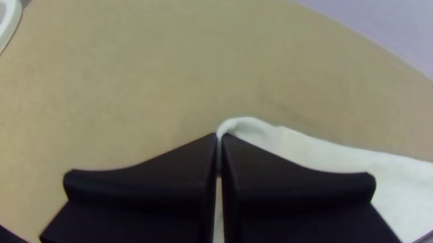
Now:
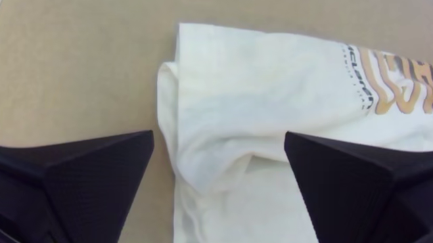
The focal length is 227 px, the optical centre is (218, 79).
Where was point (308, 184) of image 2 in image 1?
on the gripper
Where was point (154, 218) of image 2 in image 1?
out of view
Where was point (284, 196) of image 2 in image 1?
out of view
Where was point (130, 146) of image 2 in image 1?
on the gripper
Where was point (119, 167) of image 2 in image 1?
on the gripper
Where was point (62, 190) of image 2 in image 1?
on the gripper
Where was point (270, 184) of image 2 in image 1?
out of view
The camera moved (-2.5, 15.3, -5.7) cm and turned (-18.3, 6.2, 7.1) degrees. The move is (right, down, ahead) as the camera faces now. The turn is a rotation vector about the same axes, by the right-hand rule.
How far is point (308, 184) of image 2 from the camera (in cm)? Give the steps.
Match in image 1: it moves with the camera, so can't triangulate
Estimated depth ≈ 8.0 cm
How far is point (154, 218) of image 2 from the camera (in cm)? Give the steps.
Match in image 1: out of view, so can't triangulate
Estimated depth ≈ 15.0 cm
